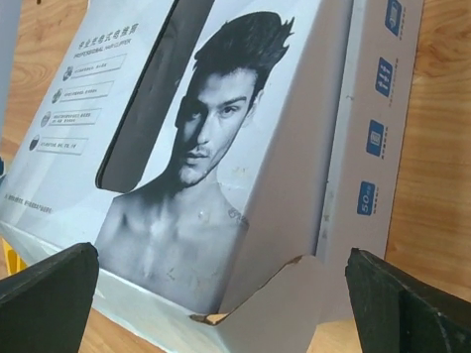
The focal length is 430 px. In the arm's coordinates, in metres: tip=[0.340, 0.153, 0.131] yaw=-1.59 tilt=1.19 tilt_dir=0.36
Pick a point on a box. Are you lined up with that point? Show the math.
Box: at (208, 159)
Where the gripper would land if lowered straight down: (230, 255)
Gap right in the image ≈ -0.020 m
Gap up in the image ≈ 0.041 m
Image right, in the arm's axes = (cos(yaw), sin(yaw)) = (cos(-1.59), sin(-1.59)) = (-0.019, -1.000)
Image up, in the arm's axes = (-sin(yaw), cos(yaw)) = (1.000, -0.019)
Move = gap right · image right + gap up · image up = -0.020 · (-0.019, -1.000) + 0.041 · (1.000, -0.019) = (0.041, 0.019) m
Target = tip + move = (0.340, 0.153) + (0.041, 0.019) = (0.381, 0.172) m
Length of the move = √(0.041² + 0.019²) = 0.045 m
Lined up (within 0.02 m)? 0.045 ≥ 0.02, so no
